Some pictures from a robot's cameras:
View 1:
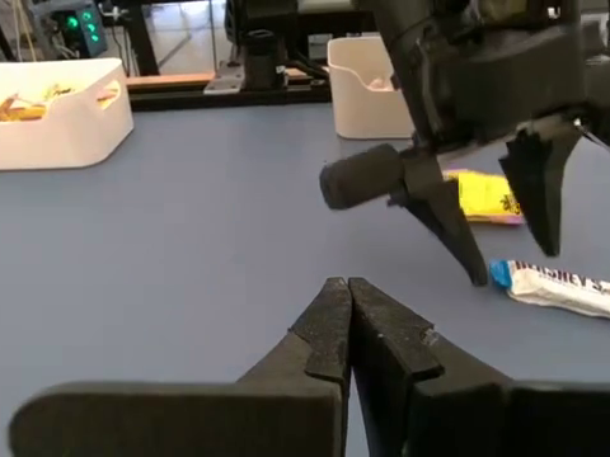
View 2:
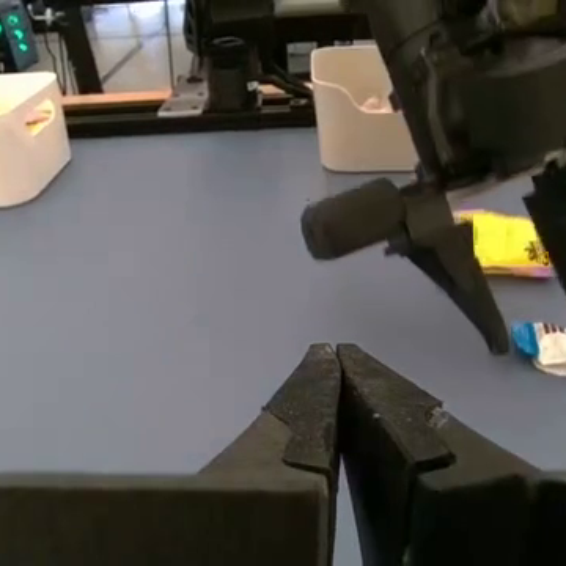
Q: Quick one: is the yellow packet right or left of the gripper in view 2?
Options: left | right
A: right
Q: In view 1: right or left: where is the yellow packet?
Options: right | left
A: right
